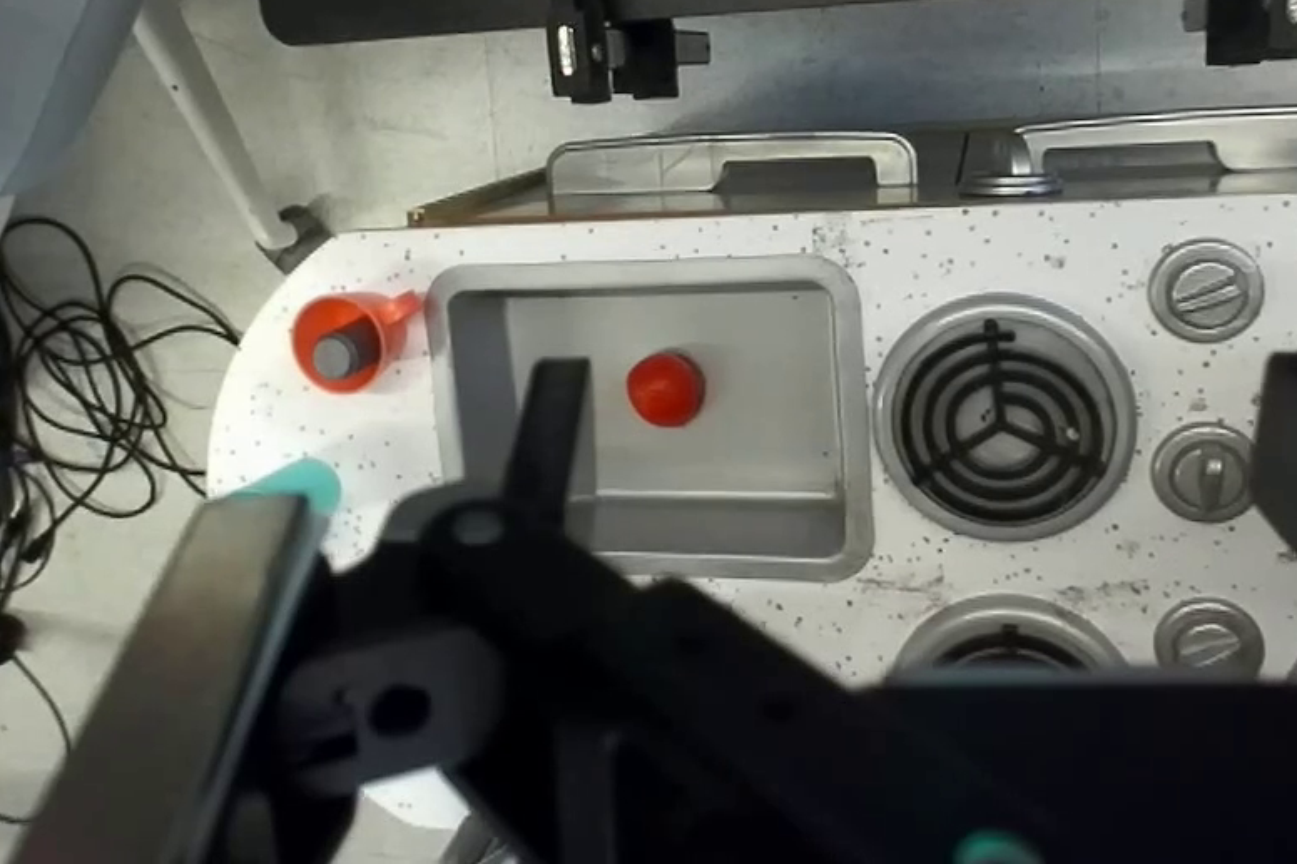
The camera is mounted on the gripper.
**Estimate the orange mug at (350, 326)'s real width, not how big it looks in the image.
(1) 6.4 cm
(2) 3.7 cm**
1

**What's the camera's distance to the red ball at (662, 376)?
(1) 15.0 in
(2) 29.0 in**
2

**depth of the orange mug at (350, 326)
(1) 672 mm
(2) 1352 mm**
1

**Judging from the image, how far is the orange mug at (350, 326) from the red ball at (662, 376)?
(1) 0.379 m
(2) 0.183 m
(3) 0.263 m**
2

